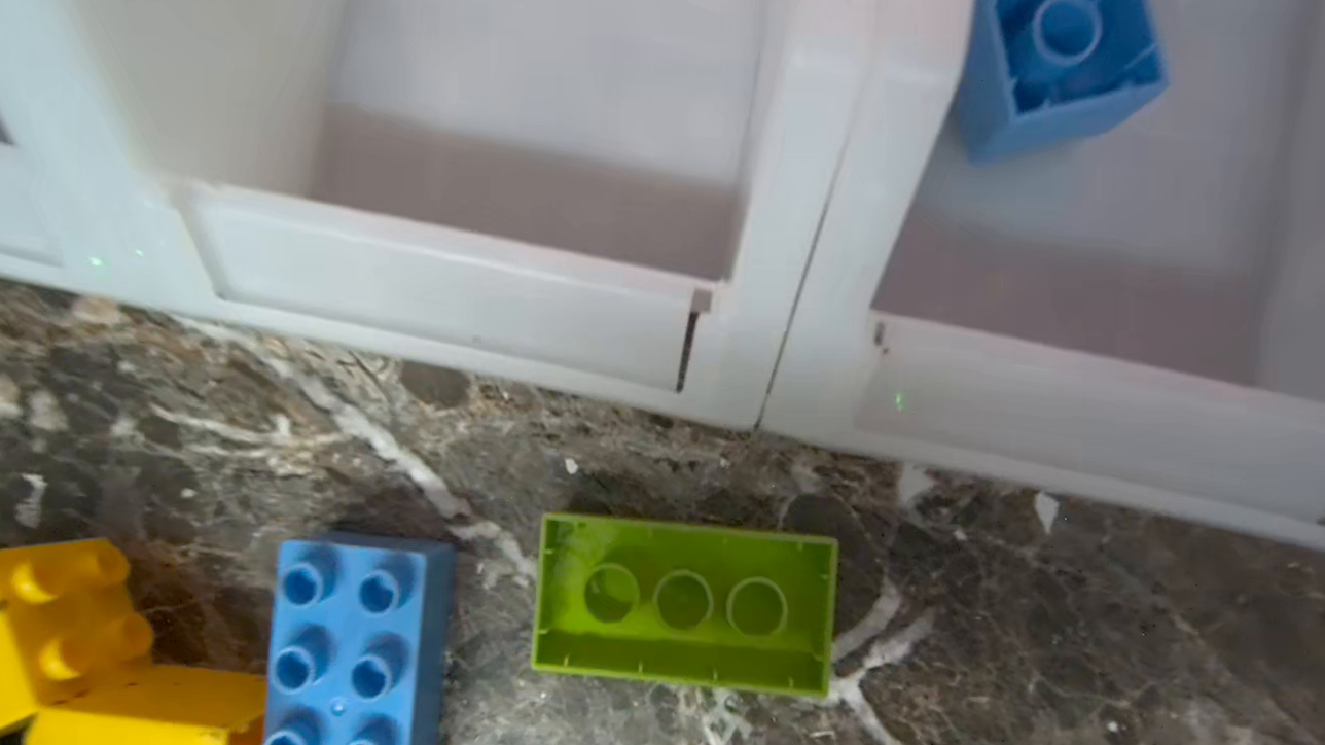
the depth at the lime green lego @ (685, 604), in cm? About 15.1 centimetres
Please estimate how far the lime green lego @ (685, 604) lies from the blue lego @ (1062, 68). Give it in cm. About 12.5 centimetres
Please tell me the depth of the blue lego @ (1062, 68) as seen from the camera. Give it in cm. About 13.4 centimetres
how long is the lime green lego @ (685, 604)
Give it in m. About 0.064 metres
